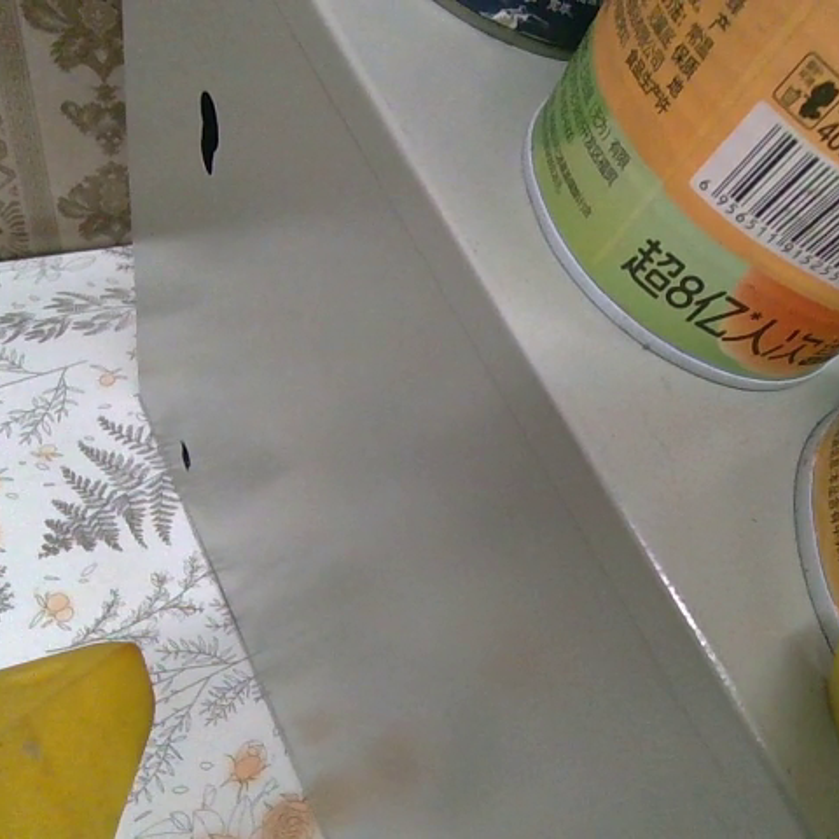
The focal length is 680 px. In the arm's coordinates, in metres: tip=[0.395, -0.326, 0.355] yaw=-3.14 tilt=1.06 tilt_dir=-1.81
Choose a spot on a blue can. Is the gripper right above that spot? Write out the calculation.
Blue can: at (549, 27)
Going straight down, the gripper lands at: (241, 801)
Gap right in the picture ≈ 0.003 m
Gap up in the picture ≈ 0.117 m
Picture right, in the arm's axes = (cos(yaw), sin(yaw)) = (cos(-3.14), sin(-3.14)) = (-1.000, -0.002)
Picture up, in the arm's axes = (-sin(yaw), cos(yaw)) = (0.002, -1.000)
Move = gap right · picture right + gap up · picture up = 0.003 · (-1.000, -0.002) + 0.117 · (0.002, -1.000) = (-0.003, -0.117) m
Goal = tip + move = (0.395, -0.326) + (-0.003, -0.117) = (0.392, -0.443) m
Length of the move = √((-0.003)² + (-0.117)²) = 0.117 m
Lined up (within 0.02 m)? 0.117 ≥ 0.02, so no
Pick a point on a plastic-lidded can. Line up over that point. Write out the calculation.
Plastic-lidded can: at (759, 175)
Going straight down, the gripper lands at: (241, 801)
Gap right in the picture ≈ 0.016 m
Gap up in the picture ≈ 0.051 m
Picture right, in the arm's axes = (cos(yaw), sin(yaw)) = (cos(-3.14), sin(-3.14)) = (-1.000, -0.002)
Picture up, in the arm's axes = (-sin(yaw), cos(yaw)) = (0.002, -1.000)
Move = gap right · picture right + gap up · picture up = 0.016 · (-1.000, -0.002) + 0.051 · (0.002, -1.000) = (-0.016, -0.051) m
Goal = tip + move = (0.395, -0.326) + (-0.016, -0.051) = (0.379, -0.377) m
Length of the move = √((-0.016)² + (-0.051)²) = 0.053 m
Already lined up (within 0.02 m)? 0.053 ≥ 0.02, so no
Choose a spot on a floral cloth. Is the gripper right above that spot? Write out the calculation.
Floral cloth: at (53, 540)
Going straight down, the gripper lands at: (241, 801)
Gap right in the picture ≈ -0.124 m
Gap up in the picture ≈ 0.125 m
Picture right, in the arm's axes = (cos(yaw), sin(yaw)) = (cos(-3.14), sin(-3.14)) = (-1.000, -0.002)
Picture up, in the arm's axes = (-sin(yaw), cos(yaw)) = (0.002, -1.000)
Move = gap right · picture right + gap up · picture up = -0.124 · (-1.000, -0.002) + 0.125 · (0.002, -1.000) = (0.124, -0.125) m
Goal = tip + move = (0.395, -0.326) + (0.124, -0.125) = (0.519, -0.451) m
Length of the move = √(0.124² + (-0.125)²) = 0.176 m
Lined up (within 0.02 m)? 0.176 ≥ 0.02, so no
